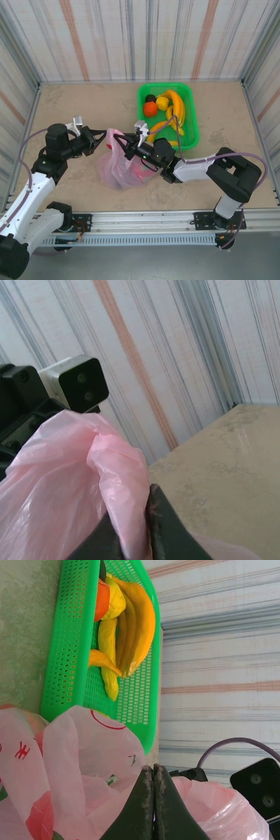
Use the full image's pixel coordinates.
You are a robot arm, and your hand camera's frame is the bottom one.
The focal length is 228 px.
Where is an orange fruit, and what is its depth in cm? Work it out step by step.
Pixel: (102, 600)
Edges: (101, 617), (104, 583)
Apparent size = √((104 − 101)² + (617 − 583)²) = 34 px
Physical size ≈ 5.3 cm
Depth = focal length × physical size ÷ apparent size = 228 × 5.3 ÷ 34 = 35.5 cm
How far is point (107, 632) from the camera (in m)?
0.45
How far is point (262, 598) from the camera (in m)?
0.75
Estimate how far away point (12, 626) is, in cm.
29.0
